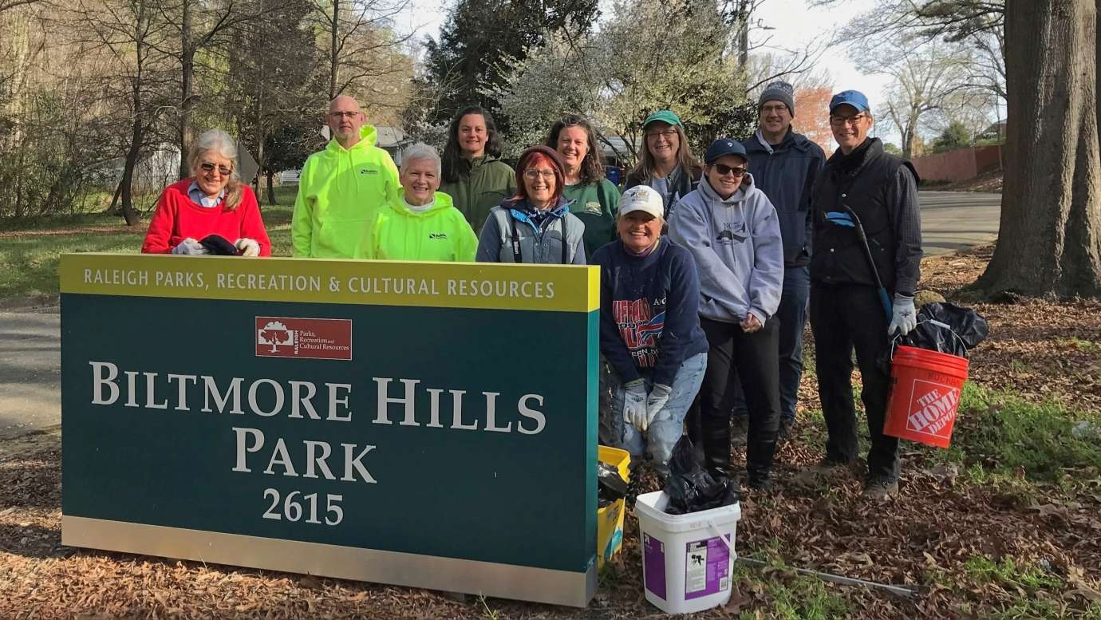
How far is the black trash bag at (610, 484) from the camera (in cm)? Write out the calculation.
Edges: (601, 460), (601, 507)
Physical size ≈ 20.0 cm
Size in the image = 507 − 460 = 47 px
Focal length ≈ 850 px
Distance = focal length × physical size / size in the image = 850 × 20.0 / 47 = 361.7 cm
